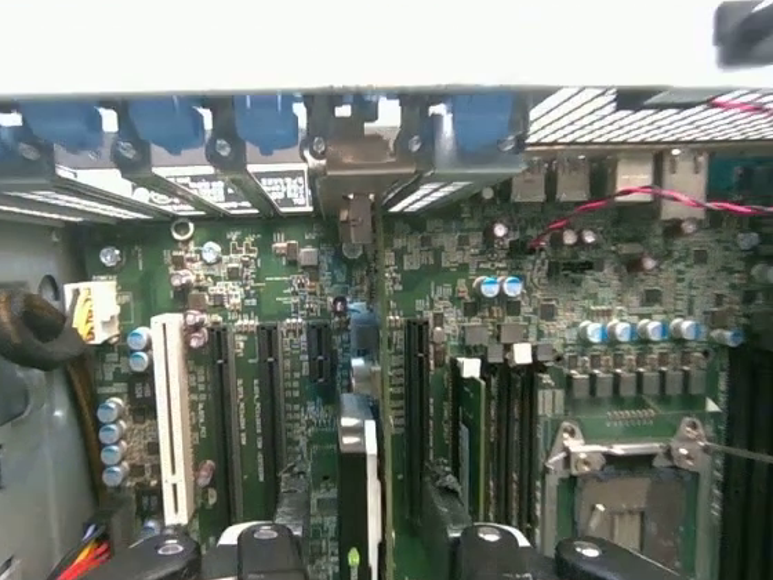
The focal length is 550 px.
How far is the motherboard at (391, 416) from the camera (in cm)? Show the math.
True span ≈ 27.1 cm
Opposite edges: (104, 449), (726, 378)
Span in the image = √((726 − 104)² + (449 − 378)²) = 626 px
Depth = focal length × true span / span in the image = 550 × 27.1 / 626 = 23.8 cm
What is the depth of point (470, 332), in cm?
22.9
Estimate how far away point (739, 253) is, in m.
0.23
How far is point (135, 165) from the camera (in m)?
0.12
